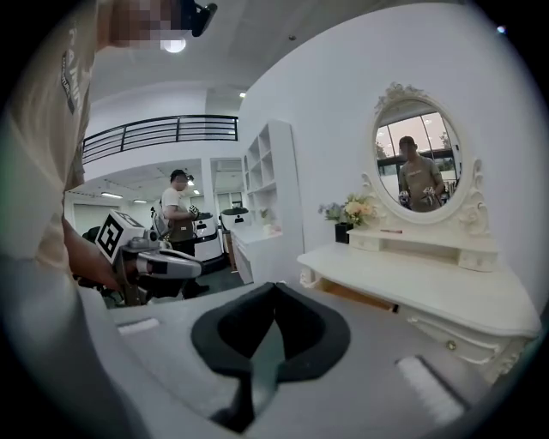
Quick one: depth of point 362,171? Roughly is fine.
~0.7 meters
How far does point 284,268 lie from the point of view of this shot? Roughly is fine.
~1.4 meters
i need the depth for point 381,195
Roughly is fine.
~0.6 meters
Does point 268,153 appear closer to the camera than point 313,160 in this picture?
no
